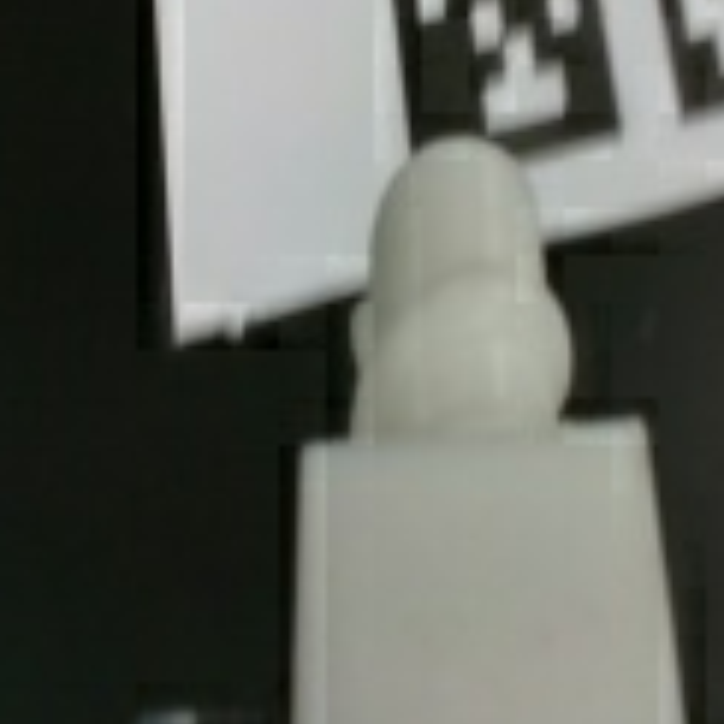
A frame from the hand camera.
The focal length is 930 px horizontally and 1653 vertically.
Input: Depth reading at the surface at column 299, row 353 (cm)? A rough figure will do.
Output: Roughly 19 cm
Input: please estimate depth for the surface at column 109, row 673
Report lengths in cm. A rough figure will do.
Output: Roughly 18 cm
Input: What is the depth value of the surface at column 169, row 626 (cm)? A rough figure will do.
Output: Roughly 18 cm
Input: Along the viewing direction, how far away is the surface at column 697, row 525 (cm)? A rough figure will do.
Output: Roughly 18 cm
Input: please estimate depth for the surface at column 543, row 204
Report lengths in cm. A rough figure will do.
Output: Roughly 20 cm
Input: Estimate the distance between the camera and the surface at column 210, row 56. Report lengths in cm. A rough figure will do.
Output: Roughly 20 cm
